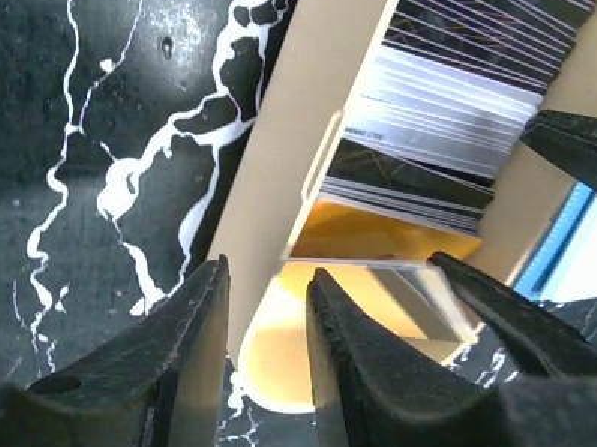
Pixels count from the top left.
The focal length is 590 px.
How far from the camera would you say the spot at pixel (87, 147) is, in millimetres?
158 mm

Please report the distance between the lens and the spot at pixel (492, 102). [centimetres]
18.5 cm

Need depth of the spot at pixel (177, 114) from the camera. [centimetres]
16.4 cm

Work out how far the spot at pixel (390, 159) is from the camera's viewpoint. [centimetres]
17.7 cm

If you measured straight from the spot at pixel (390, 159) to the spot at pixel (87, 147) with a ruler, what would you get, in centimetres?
8.7 cm

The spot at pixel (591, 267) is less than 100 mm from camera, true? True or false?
False

